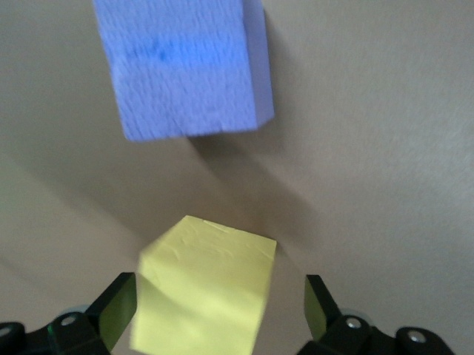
Q: tool tip to the light blue block seen at <189, 66>, distance please
Reply in plain English.
A: 12.0 centimeters, roughly.
Q: For a straight-on approach to the yellow block seen at <204, 275>, what lateral and vertical repositioning does the gripper need first? Reply in plain English.
A: Shift it 0.6 centimeters left and 1.8 centimeters up.
